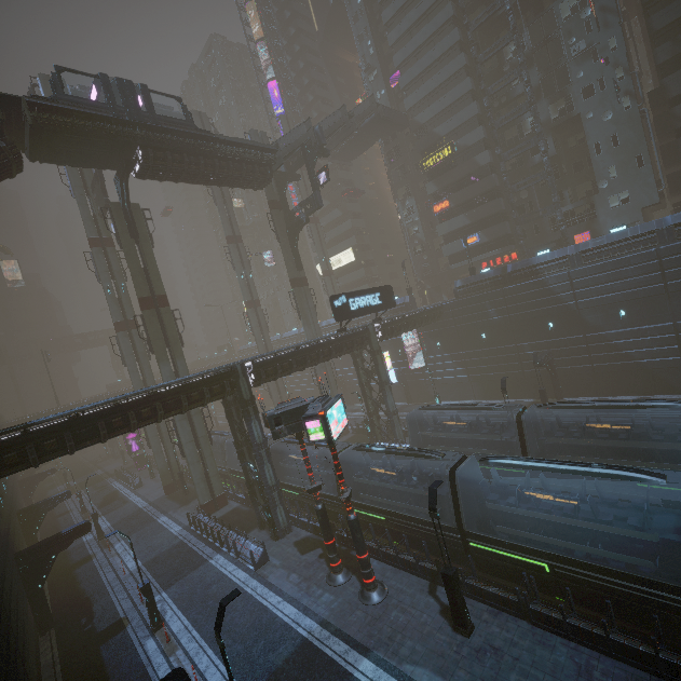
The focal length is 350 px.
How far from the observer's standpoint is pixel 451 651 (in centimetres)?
1269

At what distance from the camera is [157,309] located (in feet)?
95.0

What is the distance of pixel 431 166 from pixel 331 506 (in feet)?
146

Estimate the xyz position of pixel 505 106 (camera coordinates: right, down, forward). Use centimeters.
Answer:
(2070, -2934, 4335)

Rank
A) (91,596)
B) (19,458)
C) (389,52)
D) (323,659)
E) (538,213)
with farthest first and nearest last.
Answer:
(389,52)
(538,213)
(91,596)
(19,458)
(323,659)

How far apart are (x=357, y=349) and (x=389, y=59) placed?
47776 mm

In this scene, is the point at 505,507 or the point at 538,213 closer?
the point at 505,507

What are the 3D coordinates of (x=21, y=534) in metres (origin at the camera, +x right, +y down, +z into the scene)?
(-24.95, 15.19, 26.97)

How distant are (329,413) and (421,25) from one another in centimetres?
5433

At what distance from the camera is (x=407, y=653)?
13063 mm

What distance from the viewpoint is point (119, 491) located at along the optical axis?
4318 centimetres

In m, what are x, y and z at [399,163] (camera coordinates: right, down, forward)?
(9.00, -26.80, 52.42)

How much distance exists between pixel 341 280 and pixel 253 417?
156ft

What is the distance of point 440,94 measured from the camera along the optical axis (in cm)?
4509

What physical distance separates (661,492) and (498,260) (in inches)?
1433

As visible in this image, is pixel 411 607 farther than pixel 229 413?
No

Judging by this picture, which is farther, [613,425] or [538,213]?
[538,213]

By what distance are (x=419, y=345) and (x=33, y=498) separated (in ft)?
197

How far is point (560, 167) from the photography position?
4138 cm

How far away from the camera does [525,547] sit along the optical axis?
1395 cm

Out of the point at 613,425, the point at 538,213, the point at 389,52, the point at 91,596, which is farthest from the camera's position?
the point at 389,52

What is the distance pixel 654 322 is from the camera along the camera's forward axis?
92.1ft

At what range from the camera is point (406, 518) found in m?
18.3
